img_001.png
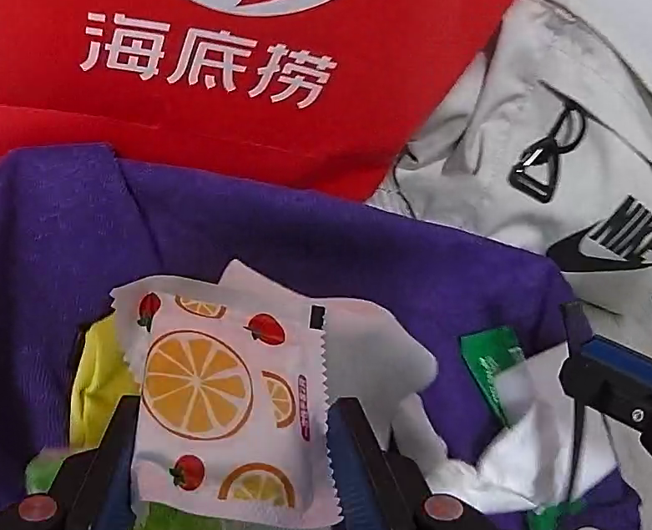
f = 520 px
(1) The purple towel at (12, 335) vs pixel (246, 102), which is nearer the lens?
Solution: the purple towel at (12, 335)
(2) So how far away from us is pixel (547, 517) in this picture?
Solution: 24.7 cm
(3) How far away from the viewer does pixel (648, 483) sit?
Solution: 32.4 cm
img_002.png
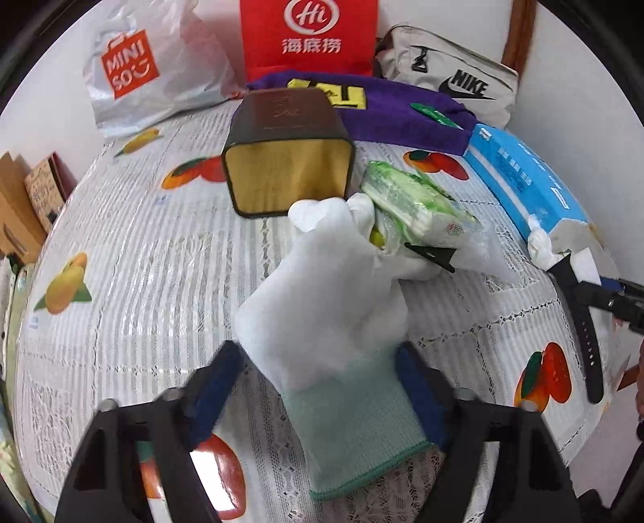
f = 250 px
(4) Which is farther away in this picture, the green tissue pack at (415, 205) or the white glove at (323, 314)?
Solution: the green tissue pack
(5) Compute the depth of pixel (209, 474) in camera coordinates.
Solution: 8.5 cm
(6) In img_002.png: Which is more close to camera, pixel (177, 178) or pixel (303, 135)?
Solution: pixel (303, 135)
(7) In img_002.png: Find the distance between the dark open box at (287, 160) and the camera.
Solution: 13.5 cm
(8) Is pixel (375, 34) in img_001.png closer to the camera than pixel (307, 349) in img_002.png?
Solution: nope
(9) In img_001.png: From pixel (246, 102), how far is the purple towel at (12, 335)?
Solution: 12.9 cm
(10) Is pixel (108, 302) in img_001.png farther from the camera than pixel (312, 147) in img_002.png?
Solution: yep
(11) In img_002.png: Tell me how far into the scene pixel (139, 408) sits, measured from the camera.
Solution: 6.1 cm
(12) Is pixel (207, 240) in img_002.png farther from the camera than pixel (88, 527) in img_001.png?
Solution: yep
